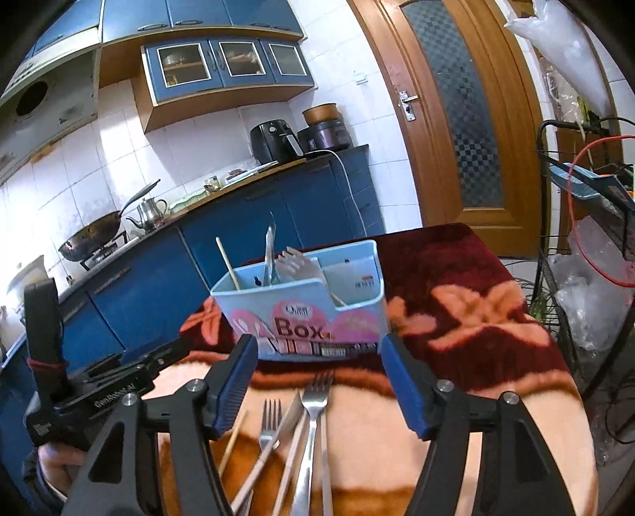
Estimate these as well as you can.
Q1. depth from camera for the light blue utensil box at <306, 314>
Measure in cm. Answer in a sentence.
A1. That's 23.7 centimetres.

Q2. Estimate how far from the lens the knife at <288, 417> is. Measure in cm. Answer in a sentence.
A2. The depth is 18.9 centimetres.

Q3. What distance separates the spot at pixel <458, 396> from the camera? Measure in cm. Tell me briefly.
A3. 6.6 centimetres from the camera.

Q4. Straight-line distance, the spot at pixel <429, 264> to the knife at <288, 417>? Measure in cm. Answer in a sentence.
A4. My estimate is 30.3 centimetres.

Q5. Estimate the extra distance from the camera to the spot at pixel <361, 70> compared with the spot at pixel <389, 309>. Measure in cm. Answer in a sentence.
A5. It's 77.4 centimetres deeper.

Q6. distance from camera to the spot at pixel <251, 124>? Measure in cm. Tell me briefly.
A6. Maybe 134.1 centimetres.

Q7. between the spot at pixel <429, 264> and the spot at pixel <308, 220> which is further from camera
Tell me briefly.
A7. The spot at pixel <308, 220>.

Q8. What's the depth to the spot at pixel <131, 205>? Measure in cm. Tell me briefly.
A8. Estimated at 89.7 centimetres.

